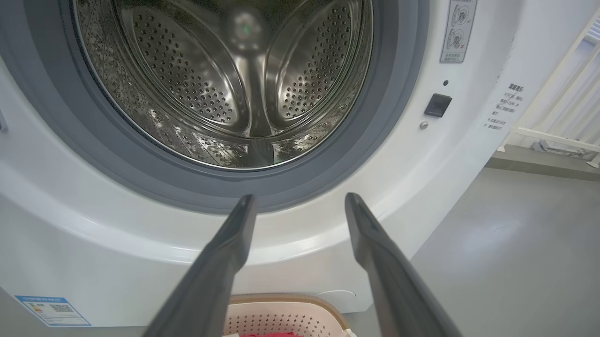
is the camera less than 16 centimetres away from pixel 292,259 No.
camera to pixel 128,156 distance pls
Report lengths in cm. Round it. 23 centimetres.
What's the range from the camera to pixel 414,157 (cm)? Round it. 26 centimetres.
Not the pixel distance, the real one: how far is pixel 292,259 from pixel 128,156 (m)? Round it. 0.24 metres.
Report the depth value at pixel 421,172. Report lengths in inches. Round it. 10 inches.
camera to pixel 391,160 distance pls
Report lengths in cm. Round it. 26 centimetres.
